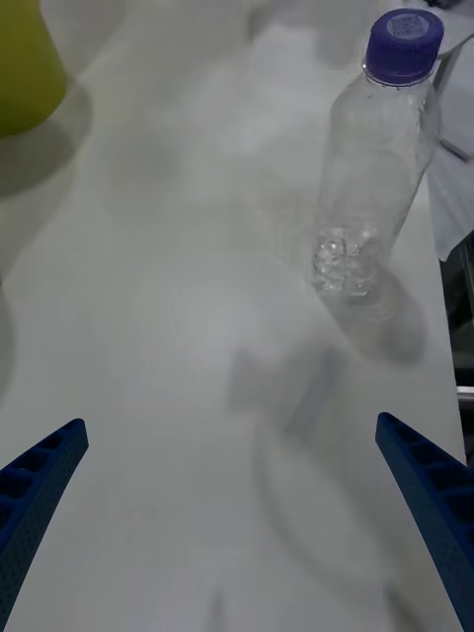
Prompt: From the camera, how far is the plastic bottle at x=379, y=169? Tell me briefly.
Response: From the lens, the plastic bottle at x=379, y=169 is about 21.1 centimeters away.

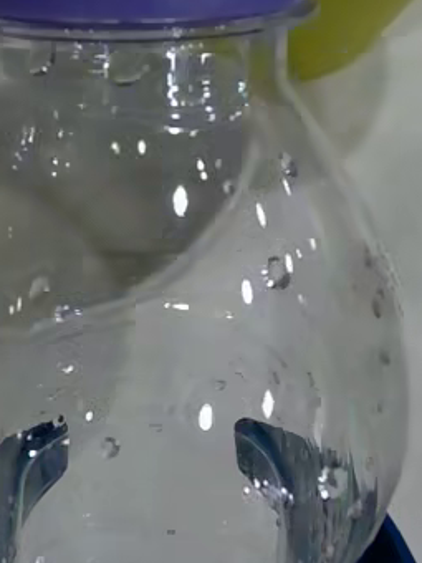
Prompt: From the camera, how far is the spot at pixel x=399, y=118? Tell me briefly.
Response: From the lens, the spot at pixel x=399, y=118 is about 52.8 centimeters away.

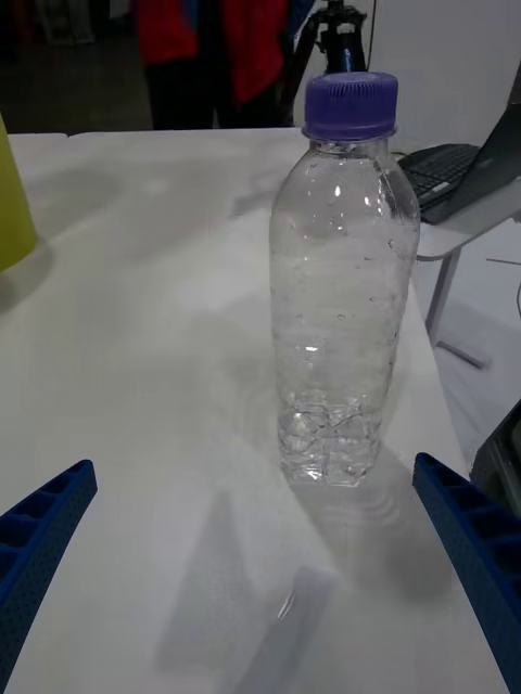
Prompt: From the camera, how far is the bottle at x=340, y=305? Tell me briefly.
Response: From the lens, the bottle at x=340, y=305 is about 17.2 centimeters away.

